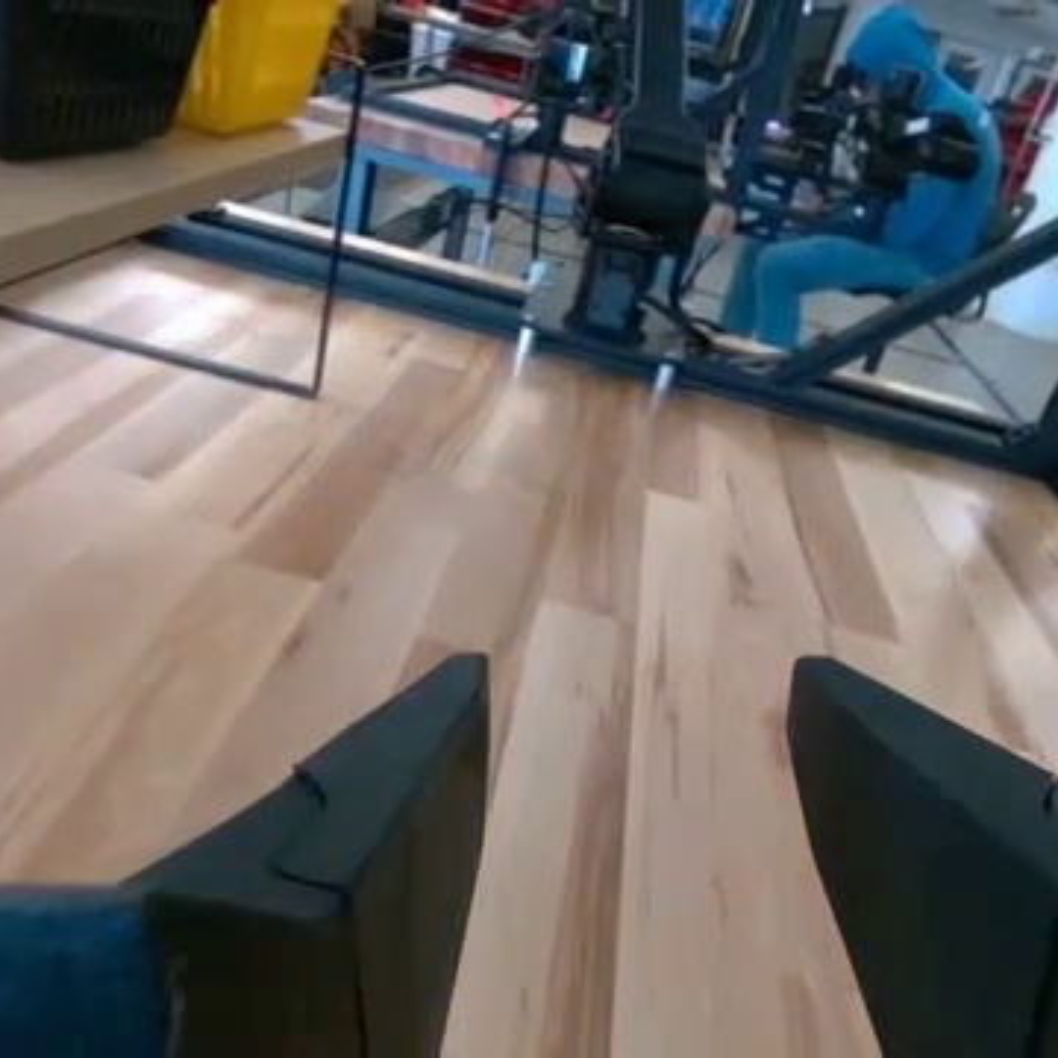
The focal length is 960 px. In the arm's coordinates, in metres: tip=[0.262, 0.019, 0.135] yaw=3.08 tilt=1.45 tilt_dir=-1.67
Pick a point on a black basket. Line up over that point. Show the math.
Black basket: pixel (77, 60)
Going straight down, the gripper lands: below the image
Gap right in the image ≈ -0.171 m
Gap up in the image ≈ 0.234 m
Image right, in the arm's axes = (cos(yaw), sin(yaw)) = (cos(3.08), sin(3.08)) = (-0.998, 0.062)
Image up, in the arm's axes = (-sin(yaw), cos(yaw)) = (-0.062, -0.998)
Move = gap right × image right + gap up × image up = -0.171 × (-0.998, 0.062) + 0.234 × (-0.062, -0.998) = (0.156, -0.244) m
Goal = tip + move = (0.262, 0.019) + (0.156, -0.244) = (0.418, -0.225) m
Length of the move = √(0.156² + (-0.244)²) = 0.290 m
Lined up to begin with (within 0.02 m)? 0.290 ≥ 0.02, so no
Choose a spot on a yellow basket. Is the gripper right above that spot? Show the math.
Yellow basket: pixel (280, 69)
Going straight down, the gripper lands: below the image
Gap right in the image ≈ -0.147 m
Gap up in the image ≈ 0.374 m
Image right, in the arm's axes = (cos(yaw), sin(yaw)) = (cos(3.08), sin(3.08)) = (-0.998, 0.062)
Image up, in the arm's axes = (-sin(yaw), cos(yaw)) = (-0.062, -0.998)
Move = gap right × image right + gap up × image up = -0.147 × (-0.998, 0.062) + 0.374 × (-0.062, -0.998) = (0.124, -0.382) m
Goal = tip + move = (0.262, 0.019) + (0.124, -0.382) = (0.386, -0.363) m
Length of the move = √(0.124² + (-0.382)²) = 0.402 m
Lined up (within 0.02 m)? 0.402 ≥ 0.02, so no
